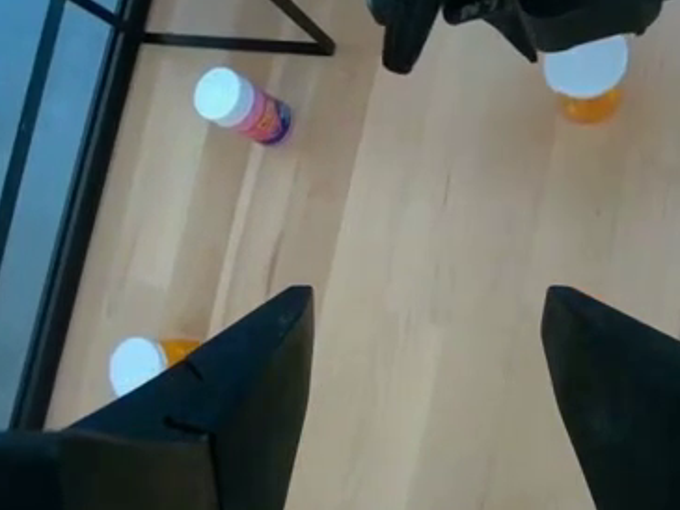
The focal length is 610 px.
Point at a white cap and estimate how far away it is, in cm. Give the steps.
Position in the image: (584, 69)
Endpoints: (546, 81), (627, 61)
Size in pixels = sqrt((627 - 546)**2 + (81 - 61)**2) = 83 px
Actual size ~ 4.7 cm
Depth = focal length * actual size / size in pixels = 610 * 4.7 / 83 = 34.5 cm
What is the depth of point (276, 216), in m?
0.487
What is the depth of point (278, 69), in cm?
49.4
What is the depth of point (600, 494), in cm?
8.5
